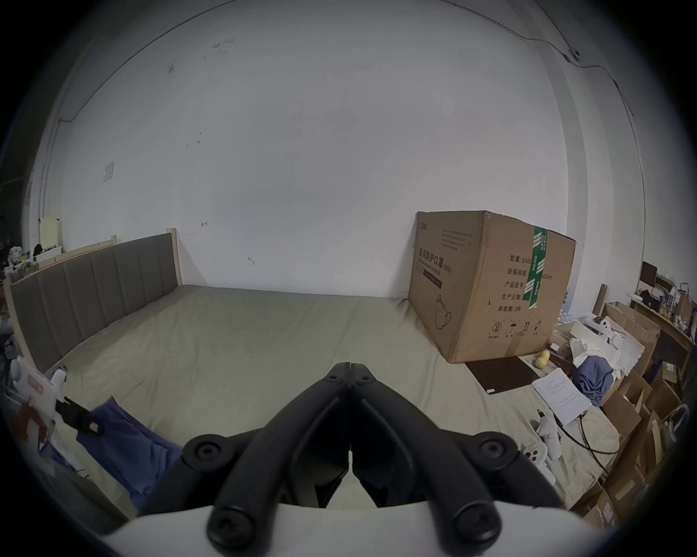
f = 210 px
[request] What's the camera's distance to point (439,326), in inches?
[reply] 28.9 in
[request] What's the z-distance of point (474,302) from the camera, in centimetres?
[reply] 54.6 cm
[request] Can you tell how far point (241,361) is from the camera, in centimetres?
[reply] 55.0 cm
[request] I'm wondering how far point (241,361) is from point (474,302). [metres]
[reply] 0.731 m
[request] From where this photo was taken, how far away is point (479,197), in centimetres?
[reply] 102.8 cm
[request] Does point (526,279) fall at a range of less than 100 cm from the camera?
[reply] Yes
